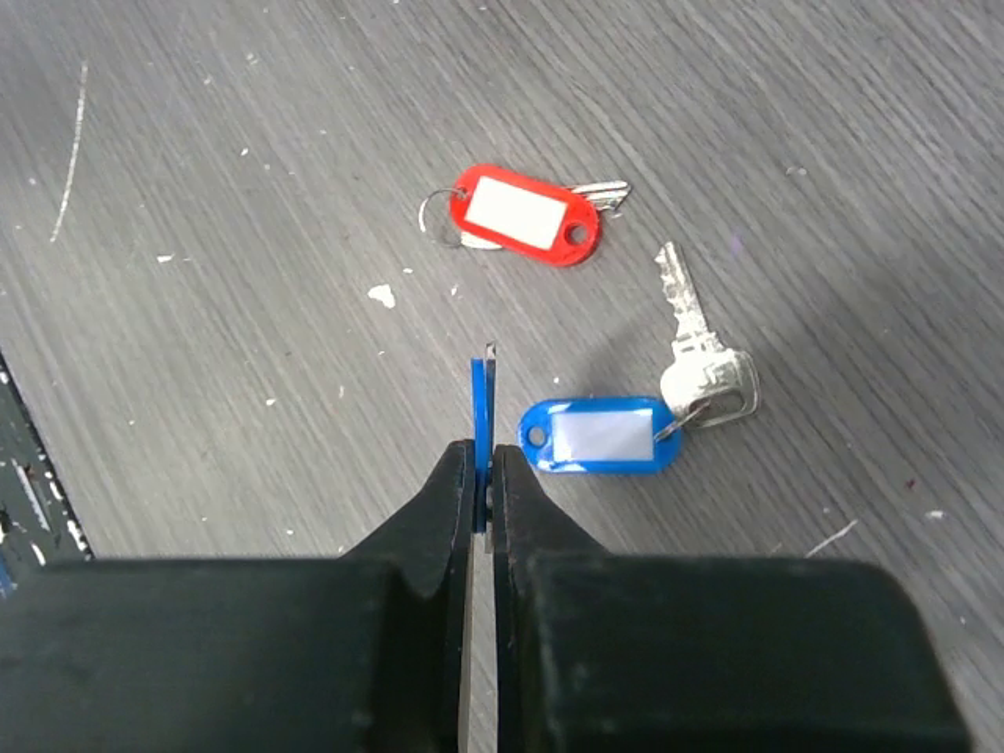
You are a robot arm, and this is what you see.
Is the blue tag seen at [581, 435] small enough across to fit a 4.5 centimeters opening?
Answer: Yes.
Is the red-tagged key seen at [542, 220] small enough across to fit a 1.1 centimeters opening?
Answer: No.
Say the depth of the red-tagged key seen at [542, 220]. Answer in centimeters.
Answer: It's 18.2 centimeters away.
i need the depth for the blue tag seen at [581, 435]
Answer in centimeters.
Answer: 18.0 centimeters from the camera.
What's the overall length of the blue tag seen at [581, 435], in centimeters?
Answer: It's 4.9 centimeters long.
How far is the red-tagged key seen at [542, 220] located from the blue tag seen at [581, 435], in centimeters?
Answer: About 6.4 centimeters apart.
